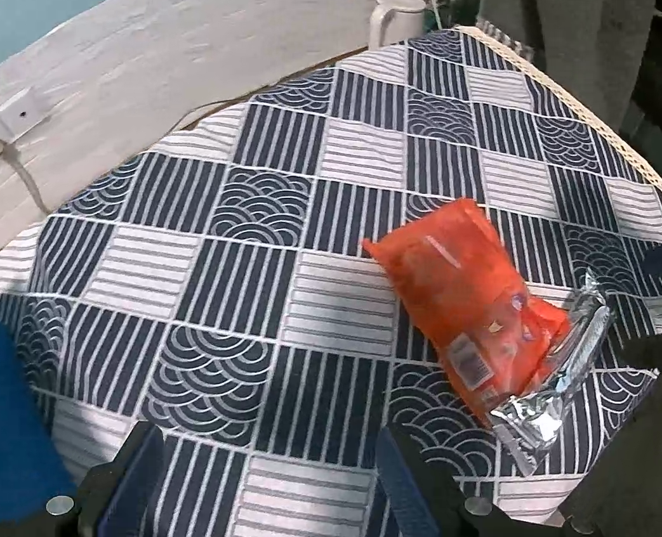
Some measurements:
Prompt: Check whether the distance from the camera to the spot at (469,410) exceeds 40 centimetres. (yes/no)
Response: no

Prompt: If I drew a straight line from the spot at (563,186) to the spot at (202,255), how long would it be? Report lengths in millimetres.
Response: 336 millimetres

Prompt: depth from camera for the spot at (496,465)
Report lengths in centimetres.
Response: 19.4 centimetres

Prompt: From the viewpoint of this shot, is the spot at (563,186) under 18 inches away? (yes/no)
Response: yes

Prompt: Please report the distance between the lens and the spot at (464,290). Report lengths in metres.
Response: 0.239 metres

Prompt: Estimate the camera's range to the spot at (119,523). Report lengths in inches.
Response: 2.5 inches

